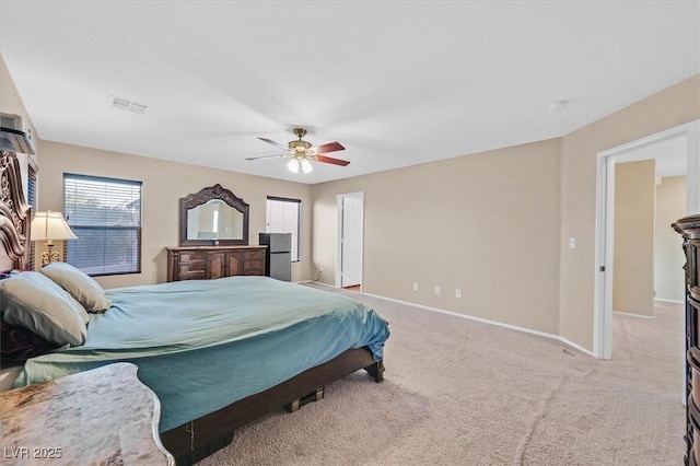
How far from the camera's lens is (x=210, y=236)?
530 cm

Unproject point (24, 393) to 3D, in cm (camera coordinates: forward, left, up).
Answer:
(91, 100, -49)

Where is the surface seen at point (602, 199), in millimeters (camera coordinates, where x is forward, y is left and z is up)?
(2979, -2541, 336)

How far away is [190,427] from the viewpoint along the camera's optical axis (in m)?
1.54

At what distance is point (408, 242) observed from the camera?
5.11m

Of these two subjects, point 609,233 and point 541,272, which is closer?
point 609,233

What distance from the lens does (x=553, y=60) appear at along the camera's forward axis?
6.47 feet

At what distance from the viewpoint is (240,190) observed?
18.7ft

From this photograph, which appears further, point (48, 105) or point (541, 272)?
point (541, 272)

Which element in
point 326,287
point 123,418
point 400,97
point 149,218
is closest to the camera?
point 123,418

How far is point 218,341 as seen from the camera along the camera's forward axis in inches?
65.5

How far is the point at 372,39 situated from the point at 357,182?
13.8ft

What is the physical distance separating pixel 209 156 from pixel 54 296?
11.3 ft

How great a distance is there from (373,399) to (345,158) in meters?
3.35

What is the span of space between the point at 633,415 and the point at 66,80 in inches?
189

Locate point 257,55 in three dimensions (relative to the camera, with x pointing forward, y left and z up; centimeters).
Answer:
(193, 60, 116)

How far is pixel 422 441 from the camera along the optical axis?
178 centimetres

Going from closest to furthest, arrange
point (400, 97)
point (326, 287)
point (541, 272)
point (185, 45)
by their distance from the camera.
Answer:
point (185, 45)
point (400, 97)
point (541, 272)
point (326, 287)

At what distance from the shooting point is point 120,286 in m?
4.33

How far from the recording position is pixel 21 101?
2.59m

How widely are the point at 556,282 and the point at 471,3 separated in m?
3.28

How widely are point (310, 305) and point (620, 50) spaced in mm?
2685

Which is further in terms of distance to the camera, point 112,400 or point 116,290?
point 116,290
